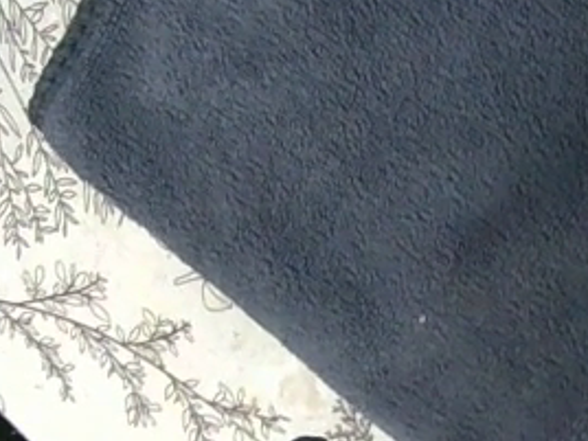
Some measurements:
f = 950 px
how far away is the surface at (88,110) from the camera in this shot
The depth is 9.1 in.
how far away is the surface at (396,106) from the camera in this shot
The depth is 7.5 in.
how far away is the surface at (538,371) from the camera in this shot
The depth is 7.2 in.
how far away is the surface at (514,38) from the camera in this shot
The depth is 6.8 in.
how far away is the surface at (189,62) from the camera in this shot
The depth is 8.4 in.
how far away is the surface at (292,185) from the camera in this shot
The depth is 8.1 in.
